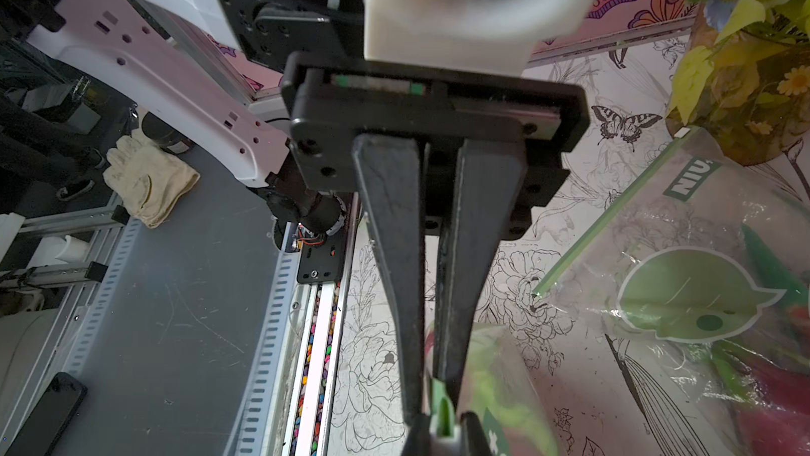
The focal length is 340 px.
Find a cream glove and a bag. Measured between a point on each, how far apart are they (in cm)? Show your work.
Cream glove: at (149, 178), depth ≈ 67.0 cm
Bag: at (782, 314), depth ≈ 26.9 cm
Gap in the image plane ≈ 87.0 cm
Depth gap = 67.0 - 26.9 = 40.1 cm
Distance = √(gap in the image plane² + depth gap²) = √(87.0² + 40.1²) = 95.8 cm
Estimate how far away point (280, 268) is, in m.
0.531
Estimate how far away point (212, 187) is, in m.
0.647
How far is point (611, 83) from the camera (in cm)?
50.9
